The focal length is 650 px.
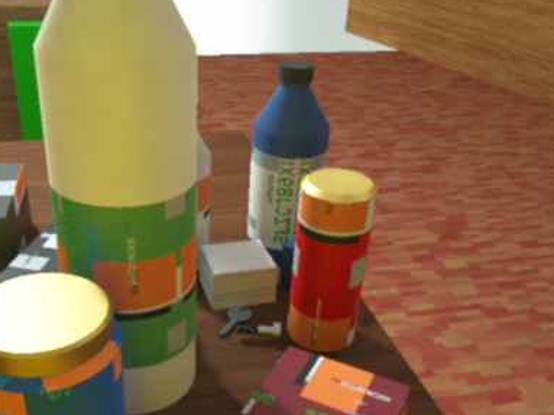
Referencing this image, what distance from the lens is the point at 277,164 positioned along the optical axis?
1.877 feet

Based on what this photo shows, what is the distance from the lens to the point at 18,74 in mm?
1860

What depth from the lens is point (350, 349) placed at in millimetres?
505

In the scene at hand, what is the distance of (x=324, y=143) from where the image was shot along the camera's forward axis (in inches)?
22.82

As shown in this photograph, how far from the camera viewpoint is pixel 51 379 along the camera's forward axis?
0.29 meters

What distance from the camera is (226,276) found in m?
0.53

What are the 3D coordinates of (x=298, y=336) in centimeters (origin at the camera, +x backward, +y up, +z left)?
(-49.6, -9.9, -1.7)

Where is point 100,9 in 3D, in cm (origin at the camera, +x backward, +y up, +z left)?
(-32.2, 9.6, 8.6)

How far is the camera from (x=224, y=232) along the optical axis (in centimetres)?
66.3

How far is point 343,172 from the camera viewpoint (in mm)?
474

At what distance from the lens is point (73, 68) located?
0.32 metres

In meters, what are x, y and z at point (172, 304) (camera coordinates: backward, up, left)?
(-0.401, -0.060, 0.065)
